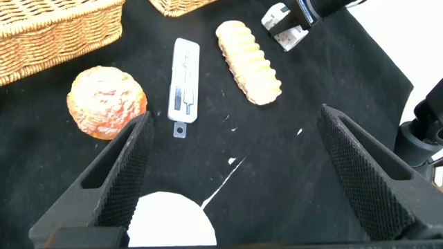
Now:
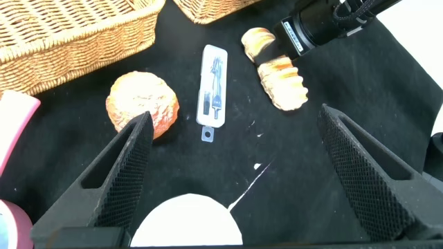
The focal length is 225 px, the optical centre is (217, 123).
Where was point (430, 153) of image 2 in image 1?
[397, 142]
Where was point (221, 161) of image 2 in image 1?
[194, 157]
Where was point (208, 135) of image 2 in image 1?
[180, 131]
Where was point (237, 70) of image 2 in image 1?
[210, 63]
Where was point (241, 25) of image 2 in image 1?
[213, 18]
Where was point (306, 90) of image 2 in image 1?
[279, 82]
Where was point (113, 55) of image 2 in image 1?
[74, 49]
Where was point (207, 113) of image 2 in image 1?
[178, 108]
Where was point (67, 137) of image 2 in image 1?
[23, 139]
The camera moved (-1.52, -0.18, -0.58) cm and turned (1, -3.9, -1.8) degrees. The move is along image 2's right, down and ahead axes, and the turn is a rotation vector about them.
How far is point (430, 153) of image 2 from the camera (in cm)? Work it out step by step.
Match in image 1: (397, 142)
Lens distortion: small
Without the rotation = (397, 142) rotated by (-1, 3.9, 1.8) degrees = (423, 153)
Shift in x = 423 - 430 = -7 px, too small to triangulate
Estimated depth: about 46.3 cm
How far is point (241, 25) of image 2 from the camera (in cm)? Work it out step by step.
Match in image 1: (213, 18)
Lens distortion: small
Without the rotation = (213, 18) rotated by (-1, 3.9, 1.8) degrees = (232, 23)
Shift in x = 232 - 241 = -9 px, too small to triangulate
Estimated depth: about 39.5 cm
